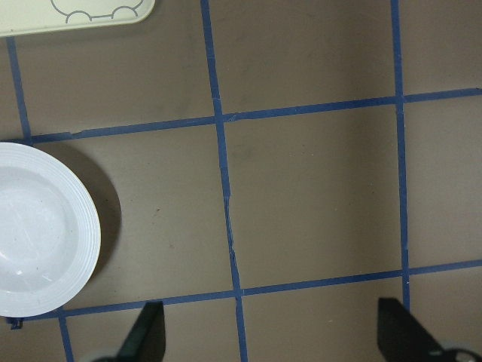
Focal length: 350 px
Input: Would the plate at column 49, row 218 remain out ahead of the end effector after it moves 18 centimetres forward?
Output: yep
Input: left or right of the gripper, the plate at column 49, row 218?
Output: left
